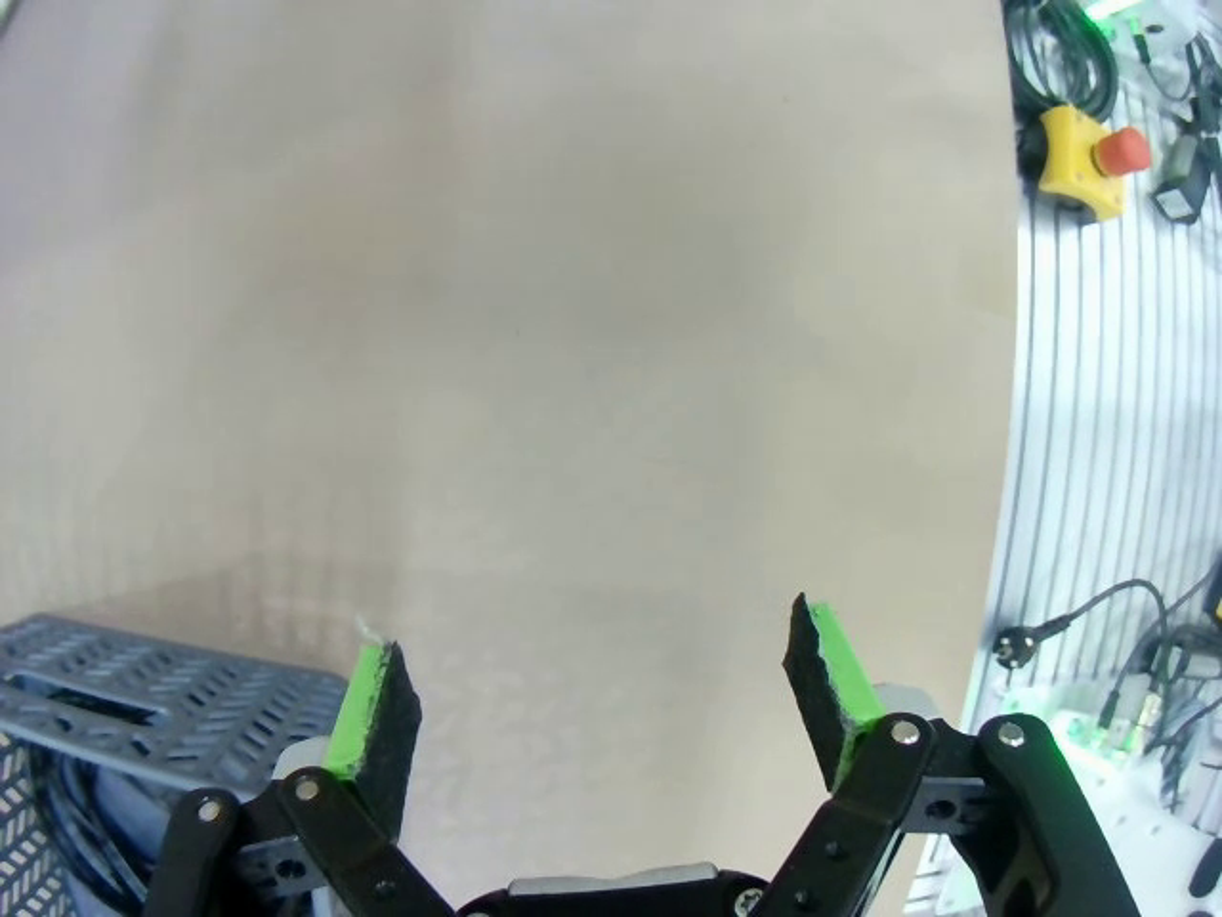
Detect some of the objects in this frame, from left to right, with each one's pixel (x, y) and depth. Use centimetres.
1. coiled black cable: [94, 849]; 24.1 cm
2. gray plastic basket: [172, 715]; 20.4 cm
3. black power plug: [1012, 648]; 46.9 cm
4. coiled black cable: [1056, 54]; 46.0 cm

